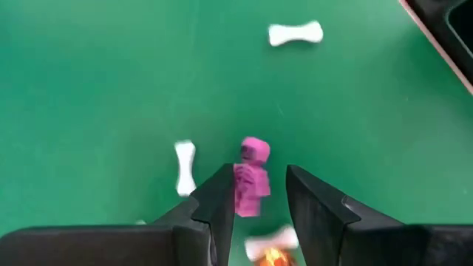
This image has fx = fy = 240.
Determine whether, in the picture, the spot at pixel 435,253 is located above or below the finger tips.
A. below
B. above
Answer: A
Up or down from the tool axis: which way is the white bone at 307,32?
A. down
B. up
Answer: B
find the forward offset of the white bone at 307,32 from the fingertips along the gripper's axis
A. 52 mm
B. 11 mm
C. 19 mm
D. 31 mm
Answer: D
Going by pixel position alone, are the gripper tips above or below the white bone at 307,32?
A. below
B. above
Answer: A
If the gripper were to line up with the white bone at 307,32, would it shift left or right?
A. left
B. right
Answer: B
